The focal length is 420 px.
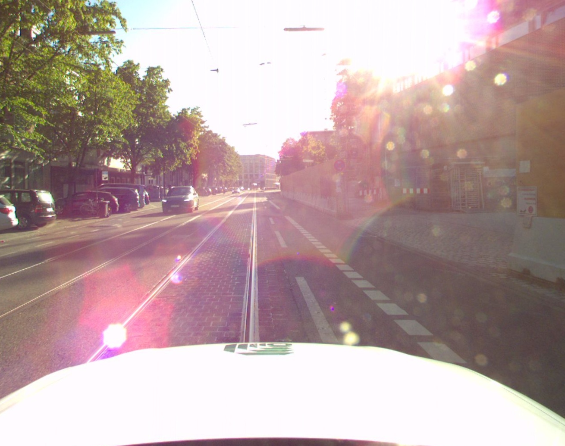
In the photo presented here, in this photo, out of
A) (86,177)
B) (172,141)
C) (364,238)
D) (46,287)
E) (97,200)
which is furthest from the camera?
(86,177)

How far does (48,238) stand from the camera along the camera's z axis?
1317cm

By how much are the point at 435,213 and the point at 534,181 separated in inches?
565

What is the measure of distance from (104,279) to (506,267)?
709 centimetres

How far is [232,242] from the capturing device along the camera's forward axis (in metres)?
11.3

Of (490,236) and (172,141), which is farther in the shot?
(172,141)

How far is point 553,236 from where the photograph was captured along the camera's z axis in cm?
699

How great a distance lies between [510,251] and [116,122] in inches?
813

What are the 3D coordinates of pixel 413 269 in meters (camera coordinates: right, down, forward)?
(2.36, 0.81, 7.96)

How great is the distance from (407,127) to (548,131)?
45.2 m

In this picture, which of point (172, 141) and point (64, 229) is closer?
point (64, 229)

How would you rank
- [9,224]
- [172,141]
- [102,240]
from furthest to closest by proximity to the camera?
[172,141] > [9,224] > [102,240]

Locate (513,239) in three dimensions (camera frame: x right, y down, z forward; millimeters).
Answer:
(4138, 258, 7962)

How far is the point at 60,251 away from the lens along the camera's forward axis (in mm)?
9600

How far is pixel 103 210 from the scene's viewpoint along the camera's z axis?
75.3 feet

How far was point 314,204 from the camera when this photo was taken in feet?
98.5

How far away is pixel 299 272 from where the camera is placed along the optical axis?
7.32 meters

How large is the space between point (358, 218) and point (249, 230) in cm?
760

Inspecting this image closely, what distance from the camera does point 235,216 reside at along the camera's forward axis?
2118 centimetres

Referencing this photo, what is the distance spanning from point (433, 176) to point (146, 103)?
22.3 meters

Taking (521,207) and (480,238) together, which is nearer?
(521,207)

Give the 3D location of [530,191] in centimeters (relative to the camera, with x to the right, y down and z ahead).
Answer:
(425, -56, 757)

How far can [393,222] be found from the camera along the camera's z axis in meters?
17.7
